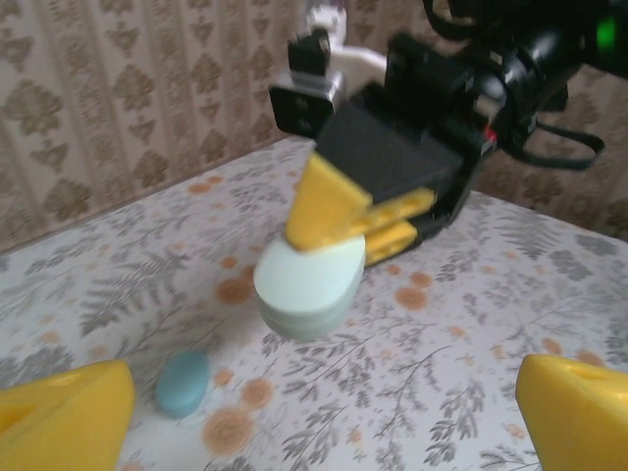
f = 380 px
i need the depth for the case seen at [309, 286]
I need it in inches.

It's roughly 5.8 in from the lens.

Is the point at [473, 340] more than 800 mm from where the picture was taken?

no

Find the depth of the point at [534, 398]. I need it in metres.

It's roughly 0.083 m from the lens.

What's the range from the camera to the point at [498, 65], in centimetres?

Maybe 18.9 cm.

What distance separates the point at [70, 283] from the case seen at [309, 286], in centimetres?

Looks like 43.4 cm.

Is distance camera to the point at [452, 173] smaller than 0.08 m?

no

